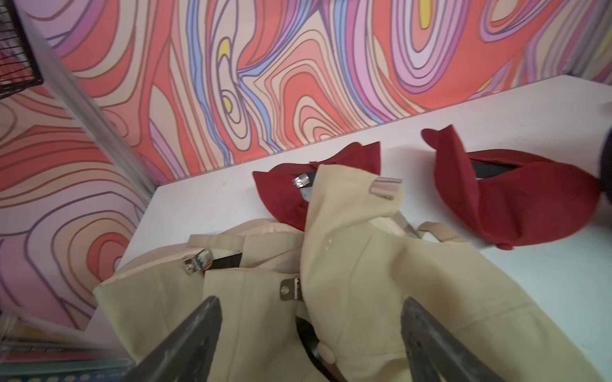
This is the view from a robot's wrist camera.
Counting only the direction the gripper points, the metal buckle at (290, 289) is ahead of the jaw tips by 8 cm.
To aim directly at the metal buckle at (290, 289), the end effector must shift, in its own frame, down.
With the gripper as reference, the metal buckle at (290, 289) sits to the left.
